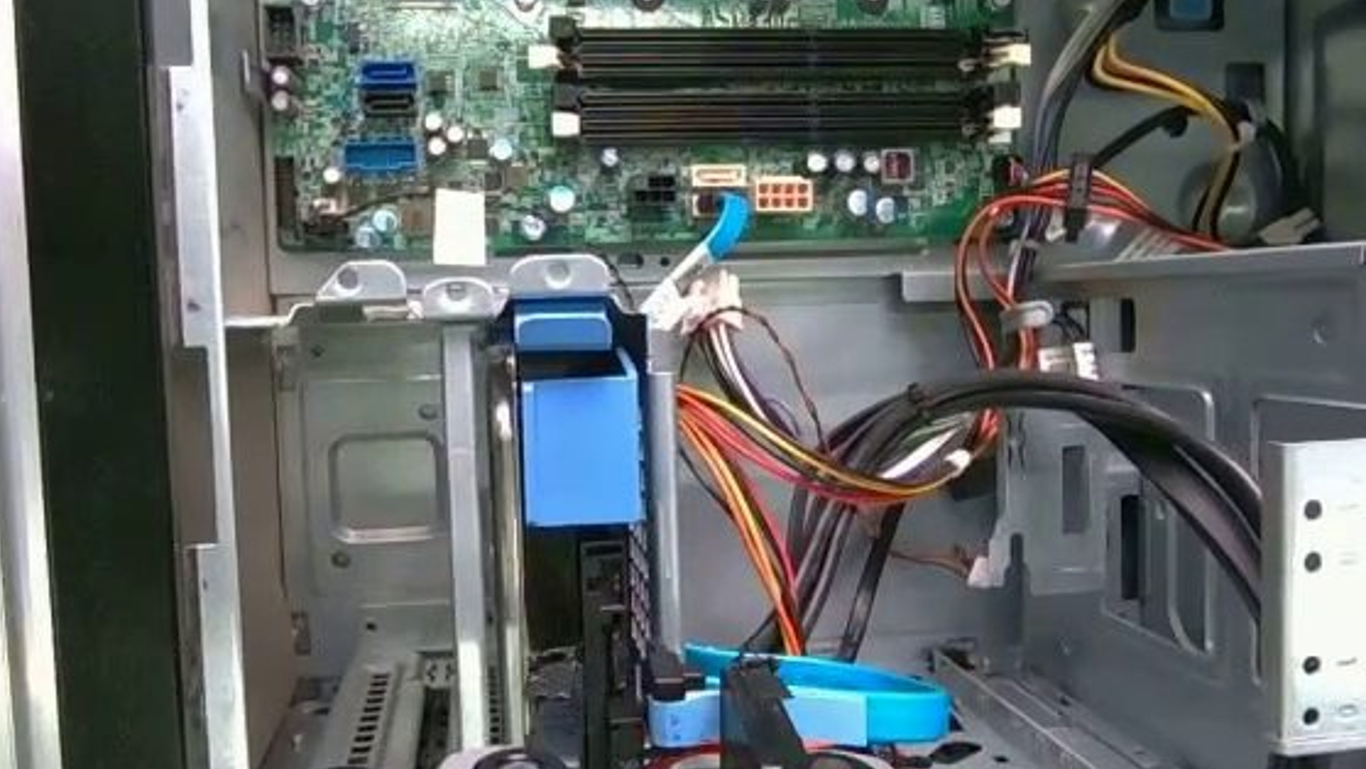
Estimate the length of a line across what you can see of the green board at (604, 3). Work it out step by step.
Actual size ≈ 24.3 cm
Opposite edges: (268, 3), (1012, 3)
Apparent size = 1012 - 268 = 744 px
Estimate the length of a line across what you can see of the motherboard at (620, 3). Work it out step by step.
Actual size ≈ 24.5 cm
Opposite edges: (263, 3), (1014, 3)
Apparent size = 1014 - 263 = 751 px
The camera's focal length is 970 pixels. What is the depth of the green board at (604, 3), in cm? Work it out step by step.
Distance from the camera = focal length · actual size / apparent size = 970 · 24.3 / 744 = 31.7 cm
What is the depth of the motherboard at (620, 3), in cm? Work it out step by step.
Distance from the camera = focal length · actual size / apparent size = 970 · 24.5 / 751 = 31.6 cm
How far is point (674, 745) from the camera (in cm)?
16.9
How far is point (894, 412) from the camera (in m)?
0.285
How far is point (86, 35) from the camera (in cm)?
14.7
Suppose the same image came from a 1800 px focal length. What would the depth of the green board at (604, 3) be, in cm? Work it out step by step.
Distance from the camera = focal length · actual size / apparent size = 1800 · 24.3 / 744 = 58.8 cm
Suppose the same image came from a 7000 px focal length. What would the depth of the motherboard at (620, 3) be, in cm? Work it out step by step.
Distance from the camera = focal length · actual size / apparent size = 7000 · 24.5 / 751 = 228.4 cm
